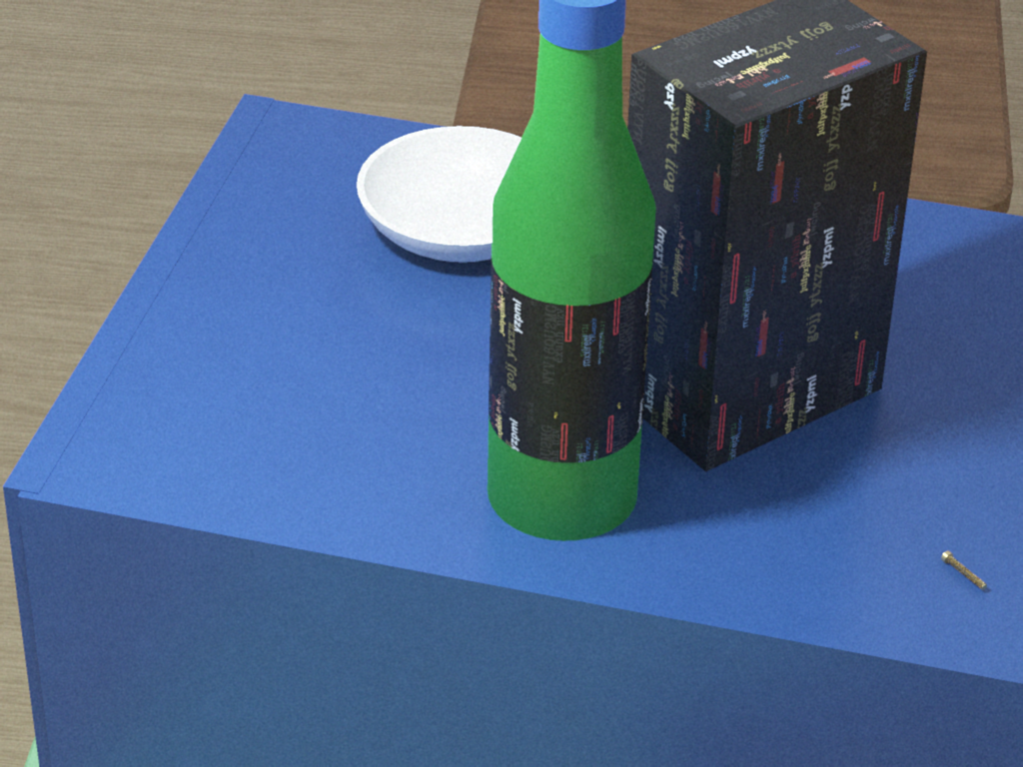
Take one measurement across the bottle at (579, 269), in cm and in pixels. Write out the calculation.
Real span ≈ 5.9 cm
Endpoints: (491, 267), (651, 272)
Apparent span = sqrt((651 - 491)^2 + (272 - 267)^2) = 160 px
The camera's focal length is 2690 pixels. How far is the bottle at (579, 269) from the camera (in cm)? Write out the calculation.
Distance from the camera = focal length * real span / apparent span = 2690 * 5.9 / 160 = 99.2 cm
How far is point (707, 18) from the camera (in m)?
2.255
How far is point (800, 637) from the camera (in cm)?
101.0
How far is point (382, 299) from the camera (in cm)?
117.1
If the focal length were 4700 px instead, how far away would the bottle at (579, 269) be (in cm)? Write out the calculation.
Distance from the camera = focal length * real span / apparent span = 4700 * 5.9 / 160 = 173.3 cm
